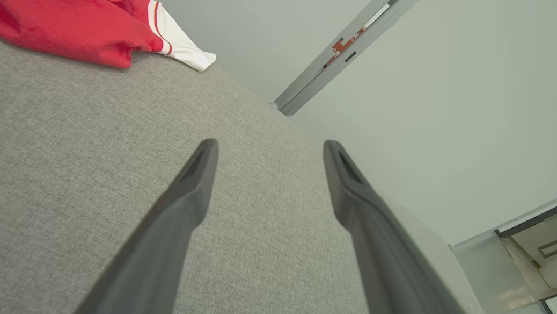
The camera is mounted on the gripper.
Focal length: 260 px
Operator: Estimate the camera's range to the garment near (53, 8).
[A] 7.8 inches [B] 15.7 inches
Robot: [A]
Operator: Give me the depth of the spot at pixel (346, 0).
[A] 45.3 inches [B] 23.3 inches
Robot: [B]
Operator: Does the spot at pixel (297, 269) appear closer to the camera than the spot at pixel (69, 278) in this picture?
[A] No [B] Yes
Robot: [A]
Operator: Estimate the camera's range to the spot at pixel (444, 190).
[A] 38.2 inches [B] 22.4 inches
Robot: [A]
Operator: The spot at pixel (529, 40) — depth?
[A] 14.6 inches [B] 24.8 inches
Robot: [B]
